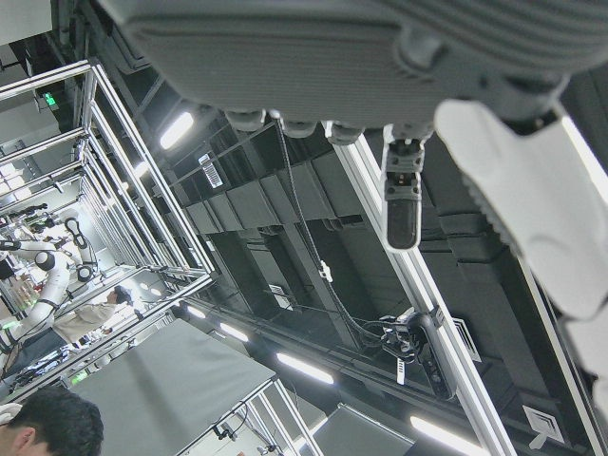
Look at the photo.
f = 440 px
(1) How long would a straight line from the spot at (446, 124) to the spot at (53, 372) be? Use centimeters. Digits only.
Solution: 218.0
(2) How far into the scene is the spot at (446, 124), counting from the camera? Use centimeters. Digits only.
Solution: 8.5
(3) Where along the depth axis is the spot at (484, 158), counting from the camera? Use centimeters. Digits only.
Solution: 8.3
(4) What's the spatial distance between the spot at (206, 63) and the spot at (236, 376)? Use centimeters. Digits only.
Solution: 257.5
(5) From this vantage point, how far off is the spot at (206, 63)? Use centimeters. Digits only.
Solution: 8.7
